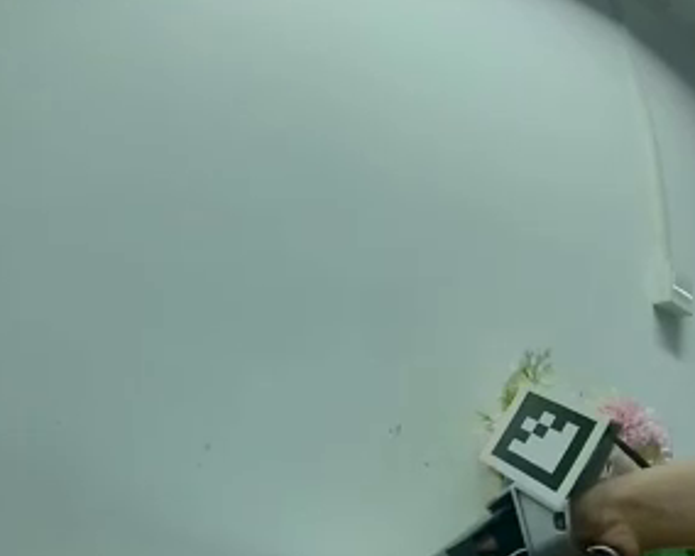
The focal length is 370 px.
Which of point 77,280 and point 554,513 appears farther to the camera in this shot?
point 77,280

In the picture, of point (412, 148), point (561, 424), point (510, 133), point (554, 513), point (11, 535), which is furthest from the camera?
point (510, 133)

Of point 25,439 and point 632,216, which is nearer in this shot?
point 25,439

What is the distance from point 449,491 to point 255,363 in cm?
33.8

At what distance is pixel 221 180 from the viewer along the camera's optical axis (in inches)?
21.70

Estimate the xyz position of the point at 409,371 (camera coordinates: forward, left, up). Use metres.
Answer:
(0.514, -0.090, -0.129)

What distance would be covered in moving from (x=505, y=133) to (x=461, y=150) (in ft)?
0.389

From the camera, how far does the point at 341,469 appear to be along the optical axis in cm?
45.0

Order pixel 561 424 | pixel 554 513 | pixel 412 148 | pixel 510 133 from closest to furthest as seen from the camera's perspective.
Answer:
pixel 554 513 < pixel 561 424 < pixel 412 148 < pixel 510 133

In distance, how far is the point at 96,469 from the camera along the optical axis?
1.263ft

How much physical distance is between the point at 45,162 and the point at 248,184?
1.122 ft

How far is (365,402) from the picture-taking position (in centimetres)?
48.7

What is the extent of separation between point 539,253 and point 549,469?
517 mm

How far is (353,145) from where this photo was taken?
0.613 metres

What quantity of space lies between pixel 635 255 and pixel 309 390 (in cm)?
71.1

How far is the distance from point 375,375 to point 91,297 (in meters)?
0.417

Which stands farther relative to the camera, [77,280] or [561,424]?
[77,280]

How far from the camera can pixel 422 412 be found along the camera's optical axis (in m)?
0.498

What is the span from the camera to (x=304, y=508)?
423mm

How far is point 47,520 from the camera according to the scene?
0.343 m

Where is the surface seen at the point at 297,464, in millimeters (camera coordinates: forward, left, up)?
(441, 66, -243)

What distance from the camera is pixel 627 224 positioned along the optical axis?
2.338 feet

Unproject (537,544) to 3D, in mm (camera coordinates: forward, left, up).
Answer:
(160, -113, -141)
